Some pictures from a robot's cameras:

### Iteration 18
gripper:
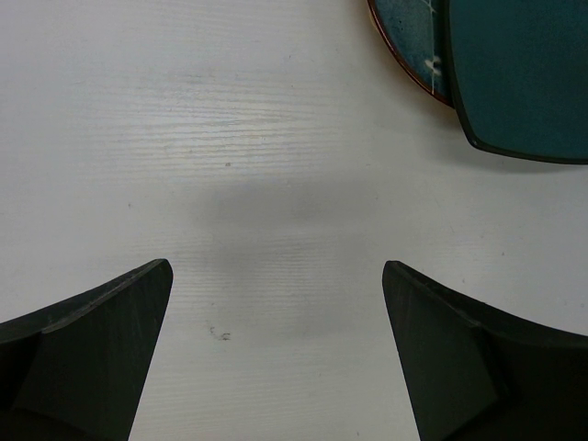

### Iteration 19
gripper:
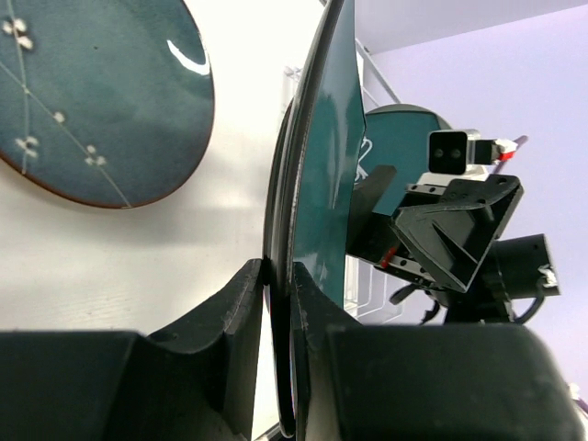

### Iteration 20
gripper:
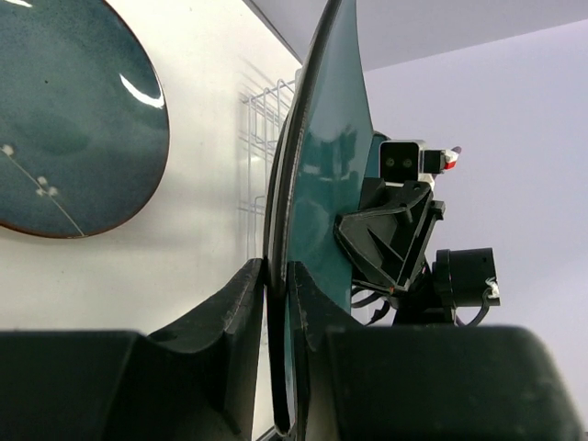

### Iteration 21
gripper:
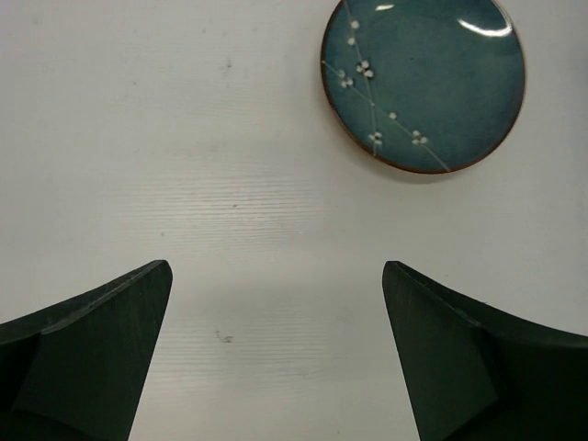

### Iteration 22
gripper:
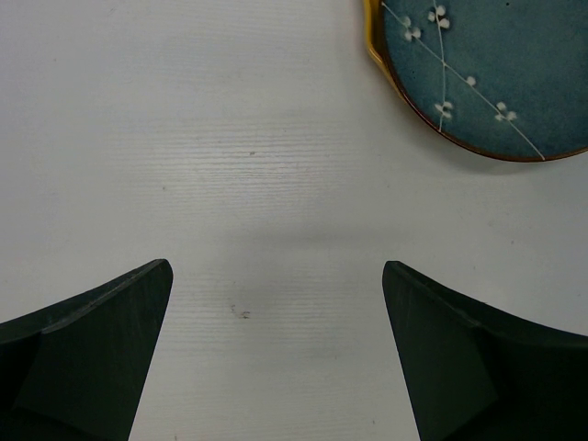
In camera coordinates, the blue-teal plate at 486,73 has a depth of 26.9 cm.
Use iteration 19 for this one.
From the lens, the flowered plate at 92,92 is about 27.0 cm away.
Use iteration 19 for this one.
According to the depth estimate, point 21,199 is 24.7 cm from the camera.
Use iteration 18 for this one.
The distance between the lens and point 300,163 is 25.8 cm.
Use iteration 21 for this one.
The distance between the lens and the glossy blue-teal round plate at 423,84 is 36.4 cm.
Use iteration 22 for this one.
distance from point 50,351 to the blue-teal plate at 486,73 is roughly 31.2 cm
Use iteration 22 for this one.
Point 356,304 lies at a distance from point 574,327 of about 19.3 cm.
